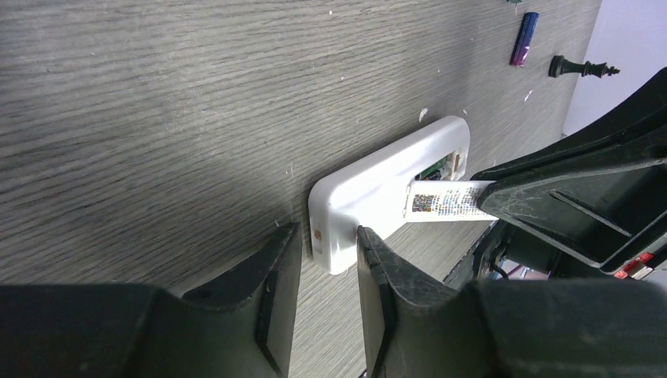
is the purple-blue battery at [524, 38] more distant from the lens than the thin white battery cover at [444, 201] Yes
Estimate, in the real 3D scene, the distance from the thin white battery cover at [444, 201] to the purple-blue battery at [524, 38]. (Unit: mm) Around 194 mm
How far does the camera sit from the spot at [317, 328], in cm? Around 19.4 cm
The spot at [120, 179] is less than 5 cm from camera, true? No
